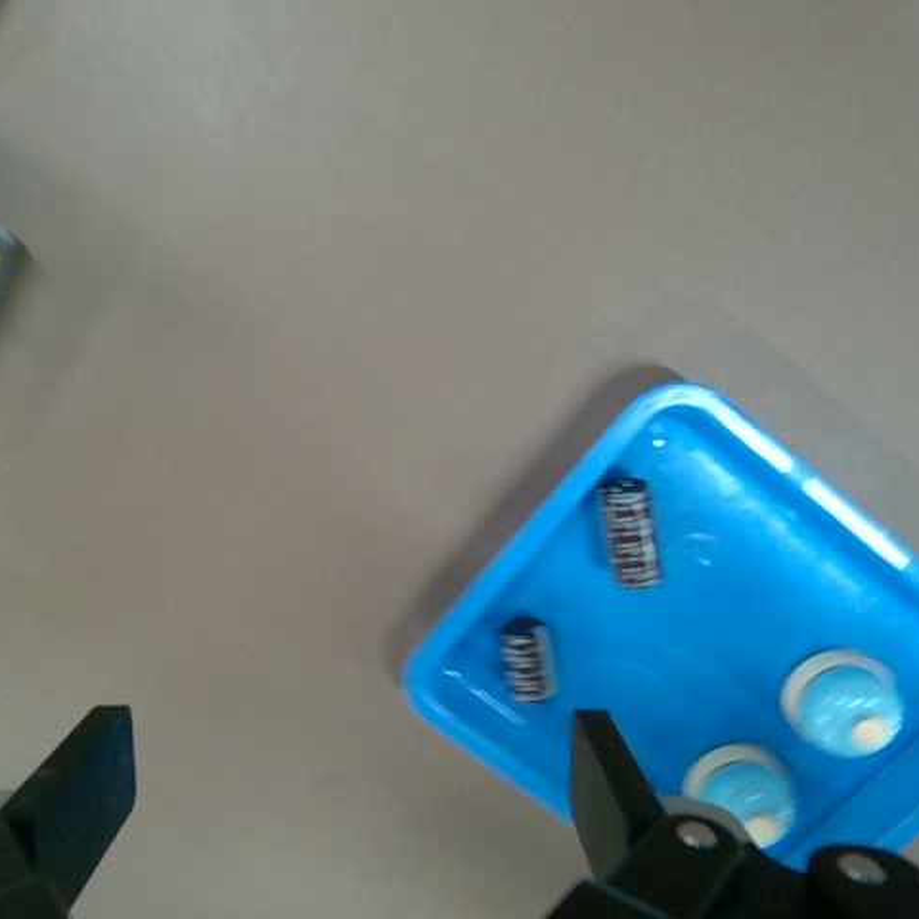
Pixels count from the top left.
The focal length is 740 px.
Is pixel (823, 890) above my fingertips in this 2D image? No.
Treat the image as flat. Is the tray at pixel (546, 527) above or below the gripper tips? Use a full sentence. In the image, the tray at pixel (546, 527) is above the gripper tips.
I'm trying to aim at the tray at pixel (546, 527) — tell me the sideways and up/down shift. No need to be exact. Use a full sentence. Depth aside, aligning with the tray at pixel (546, 527) needs a move of 10 cm right and 0 cm up.
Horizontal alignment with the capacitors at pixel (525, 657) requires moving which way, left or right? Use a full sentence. From the hand's current position, the capacitors at pixel (525, 657) are to the right.
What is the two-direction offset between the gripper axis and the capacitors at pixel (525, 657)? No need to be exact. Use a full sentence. The sideways and vertical offset from the gripper's axis to the capacitors at pixel (525, 657) is 9 cm right and 8 cm down.
